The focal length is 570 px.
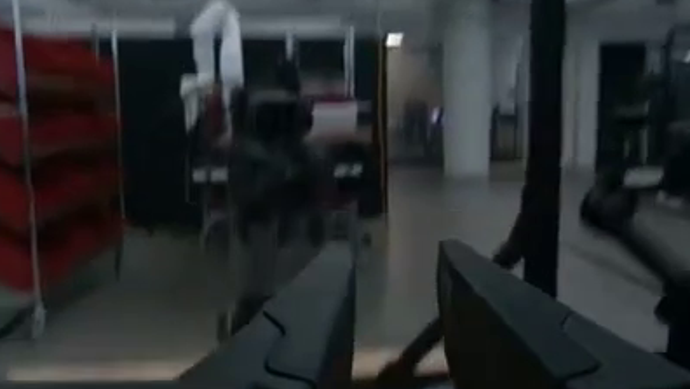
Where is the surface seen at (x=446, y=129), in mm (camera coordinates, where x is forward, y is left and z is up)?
(4500, -817, 520)

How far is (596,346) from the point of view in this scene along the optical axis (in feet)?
0.22

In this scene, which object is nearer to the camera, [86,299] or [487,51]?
[86,299]

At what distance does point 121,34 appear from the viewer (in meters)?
3.37

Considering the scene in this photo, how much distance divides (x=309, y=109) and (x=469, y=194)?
13.798ft

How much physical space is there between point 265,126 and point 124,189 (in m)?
3.17

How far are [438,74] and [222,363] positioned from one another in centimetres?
454.3

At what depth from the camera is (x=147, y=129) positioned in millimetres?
3445

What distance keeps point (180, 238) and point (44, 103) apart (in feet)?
4.30

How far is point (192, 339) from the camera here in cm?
233.8

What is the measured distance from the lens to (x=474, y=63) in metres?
4.45

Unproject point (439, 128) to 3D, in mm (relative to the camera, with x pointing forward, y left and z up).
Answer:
(4500, -761, 534)

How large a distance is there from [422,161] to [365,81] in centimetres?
109.4

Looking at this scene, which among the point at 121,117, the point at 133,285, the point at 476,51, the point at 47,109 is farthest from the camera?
the point at 476,51

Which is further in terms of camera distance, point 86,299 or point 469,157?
point 469,157

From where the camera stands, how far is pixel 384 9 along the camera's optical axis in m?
4.32

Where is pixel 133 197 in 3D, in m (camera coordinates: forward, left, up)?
(3.480, 1.300, -0.018)

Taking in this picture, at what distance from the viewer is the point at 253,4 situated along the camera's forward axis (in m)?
4.17

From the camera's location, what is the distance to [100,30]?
3363 mm

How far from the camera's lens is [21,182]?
95.94 inches

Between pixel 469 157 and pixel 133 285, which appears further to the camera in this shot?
pixel 469 157

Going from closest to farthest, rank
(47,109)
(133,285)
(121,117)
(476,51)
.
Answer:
(47,109) < (133,285) < (121,117) < (476,51)

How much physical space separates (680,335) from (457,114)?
149.64 inches
